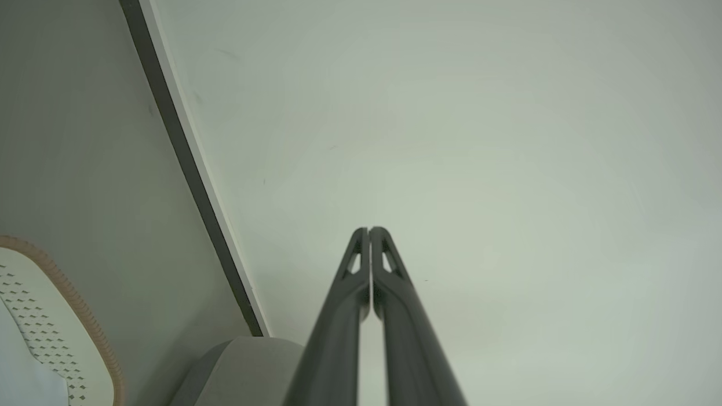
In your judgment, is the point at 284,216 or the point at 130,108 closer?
the point at 130,108

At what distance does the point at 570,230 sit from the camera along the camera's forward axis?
2.206 ft

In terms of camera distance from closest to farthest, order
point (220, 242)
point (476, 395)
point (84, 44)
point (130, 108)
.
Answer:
point (84, 44), point (130, 108), point (220, 242), point (476, 395)

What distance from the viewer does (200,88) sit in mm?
598

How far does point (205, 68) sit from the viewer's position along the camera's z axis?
0.579 m

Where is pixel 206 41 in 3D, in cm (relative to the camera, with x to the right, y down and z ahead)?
(-30.3, -31.7, 55.7)

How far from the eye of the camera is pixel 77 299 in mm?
304

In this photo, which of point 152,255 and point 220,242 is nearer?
point 152,255

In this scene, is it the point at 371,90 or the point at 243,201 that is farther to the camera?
the point at 243,201

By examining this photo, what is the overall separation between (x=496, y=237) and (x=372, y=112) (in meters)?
0.429

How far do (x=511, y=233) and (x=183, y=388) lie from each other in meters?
0.851

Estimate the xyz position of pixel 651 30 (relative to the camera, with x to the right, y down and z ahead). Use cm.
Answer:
(52.0, -31.1, 47.9)

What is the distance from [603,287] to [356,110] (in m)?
0.799

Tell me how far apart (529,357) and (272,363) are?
798 mm

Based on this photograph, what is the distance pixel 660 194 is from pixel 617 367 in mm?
640

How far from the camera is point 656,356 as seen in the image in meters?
0.827

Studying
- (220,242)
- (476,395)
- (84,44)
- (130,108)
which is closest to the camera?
(84,44)

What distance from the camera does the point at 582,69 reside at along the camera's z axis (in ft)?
1.715

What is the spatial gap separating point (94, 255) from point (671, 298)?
134.4cm

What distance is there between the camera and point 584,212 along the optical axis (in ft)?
2.127

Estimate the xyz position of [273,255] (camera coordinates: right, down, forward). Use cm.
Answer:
(-24.2, 14.6, 78.1)

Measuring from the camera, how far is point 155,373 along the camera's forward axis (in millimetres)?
552

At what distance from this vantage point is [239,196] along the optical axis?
70.7 centimetres
